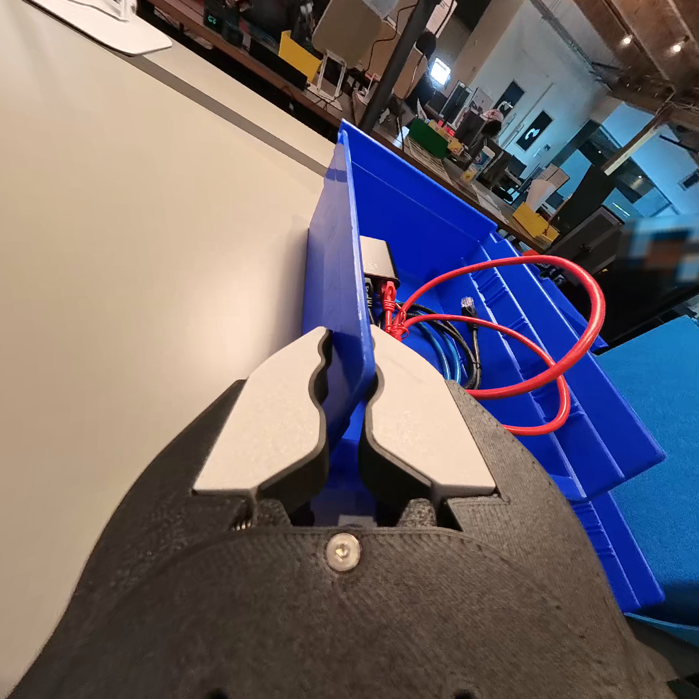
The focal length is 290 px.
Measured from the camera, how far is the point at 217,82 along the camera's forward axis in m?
0.446

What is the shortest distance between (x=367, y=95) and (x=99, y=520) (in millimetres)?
2204

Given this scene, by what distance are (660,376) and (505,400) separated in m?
0.398

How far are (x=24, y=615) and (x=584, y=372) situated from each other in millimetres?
313

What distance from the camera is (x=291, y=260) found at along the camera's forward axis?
279mm

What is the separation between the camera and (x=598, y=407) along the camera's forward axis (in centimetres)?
20.4

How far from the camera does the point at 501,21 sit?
4.863 meters

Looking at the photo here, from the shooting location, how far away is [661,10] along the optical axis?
13.735 ft

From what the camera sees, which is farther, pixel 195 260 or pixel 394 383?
pixel 195 260

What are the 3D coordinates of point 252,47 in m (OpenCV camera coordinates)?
(-0.416, -1.289, 1.252)

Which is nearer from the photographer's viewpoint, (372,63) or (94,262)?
(94,262)

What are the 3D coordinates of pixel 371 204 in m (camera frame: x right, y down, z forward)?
(0.024, -0.158, 0.318)

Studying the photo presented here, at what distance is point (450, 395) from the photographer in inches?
3.49

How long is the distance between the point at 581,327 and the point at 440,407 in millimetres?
500

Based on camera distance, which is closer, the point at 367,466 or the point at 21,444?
the point at 367,466

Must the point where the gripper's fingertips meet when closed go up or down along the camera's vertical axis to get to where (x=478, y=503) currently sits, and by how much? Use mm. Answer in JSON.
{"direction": "down", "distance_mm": 40}

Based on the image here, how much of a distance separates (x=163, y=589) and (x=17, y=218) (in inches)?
9.14

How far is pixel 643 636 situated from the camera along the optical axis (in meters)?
0.387

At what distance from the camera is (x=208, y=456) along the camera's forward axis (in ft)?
0.231

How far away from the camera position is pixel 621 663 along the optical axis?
4.1cm

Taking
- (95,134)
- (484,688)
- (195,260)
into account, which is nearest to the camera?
(484,688)

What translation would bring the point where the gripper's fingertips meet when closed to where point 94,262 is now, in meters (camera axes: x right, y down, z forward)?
(-0.153, -0.044, 0.033)

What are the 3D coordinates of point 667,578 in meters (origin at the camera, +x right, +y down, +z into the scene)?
(0.368, 0.266, 0.340)

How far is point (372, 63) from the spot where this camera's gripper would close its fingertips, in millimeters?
2106

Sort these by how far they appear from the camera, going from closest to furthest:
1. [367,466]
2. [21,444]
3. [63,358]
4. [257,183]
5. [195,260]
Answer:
[367,466] → [21,444] → [63,358] → [195,260] → [257,183]

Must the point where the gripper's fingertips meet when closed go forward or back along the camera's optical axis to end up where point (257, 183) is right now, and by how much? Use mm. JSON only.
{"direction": "forward", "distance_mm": 187}

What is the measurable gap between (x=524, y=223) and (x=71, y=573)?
260.6 cm
